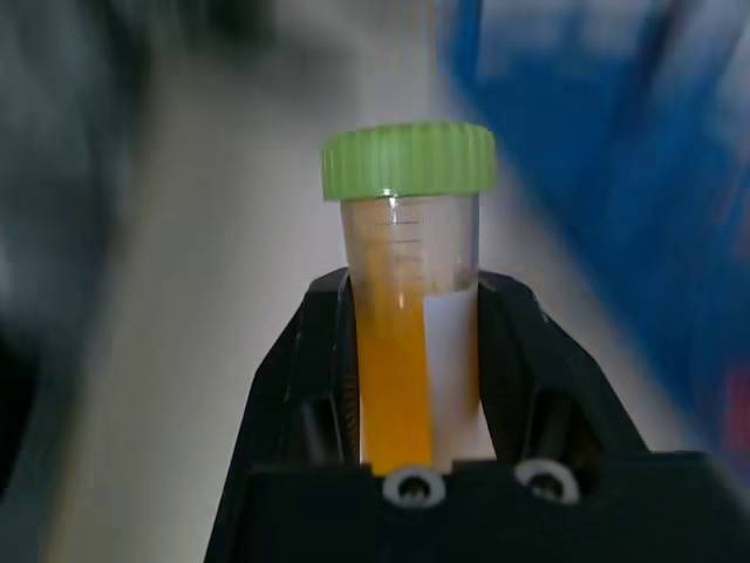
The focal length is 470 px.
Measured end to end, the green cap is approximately 31 mm.
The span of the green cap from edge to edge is 12 mm.
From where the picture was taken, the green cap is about 75 mm away.
